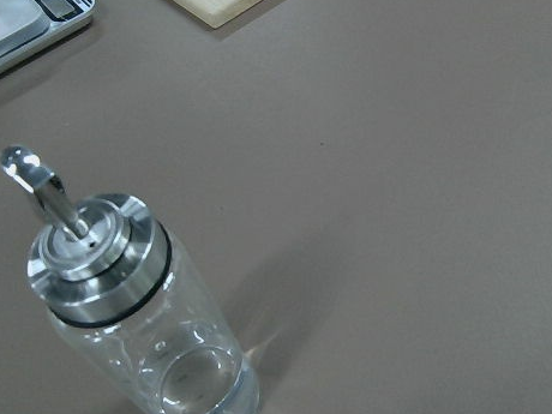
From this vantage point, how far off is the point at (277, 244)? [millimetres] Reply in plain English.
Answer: The estimated depth of the point at (277, 244) from the camera is 395 mm.
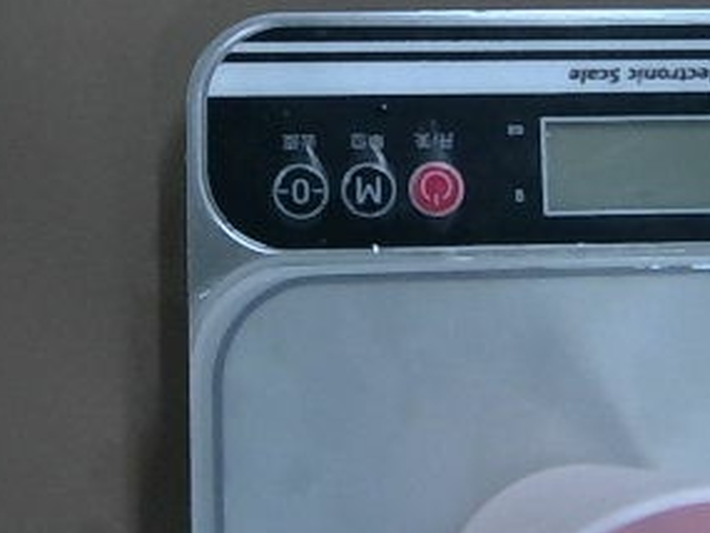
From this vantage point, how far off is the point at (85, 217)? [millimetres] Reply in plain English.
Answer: The estimated depth of the point at (85, 217) from the camera is 261 mm.
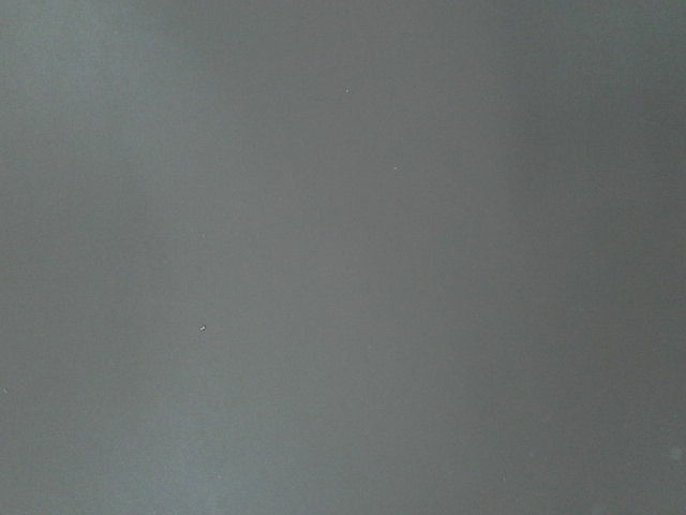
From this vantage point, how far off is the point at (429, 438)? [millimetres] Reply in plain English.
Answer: The estimated depth of the point at (429, 438) from the camera is 356 mm.
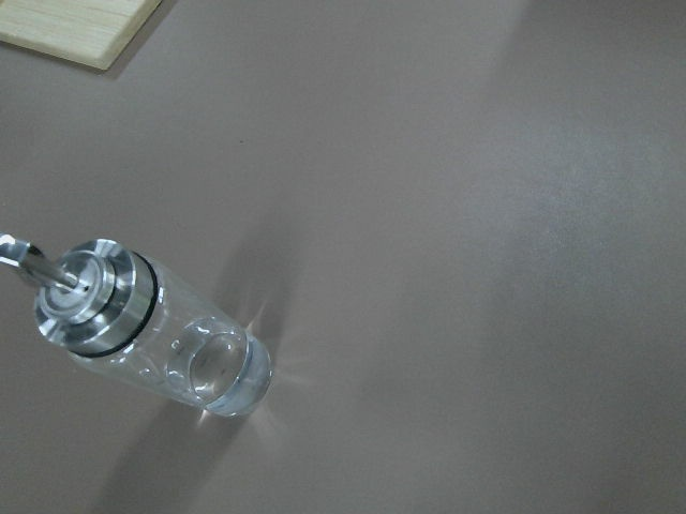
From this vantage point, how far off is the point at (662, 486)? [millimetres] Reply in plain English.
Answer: The estimated depth of the point at (662, 486) from the camera is 285 mm.
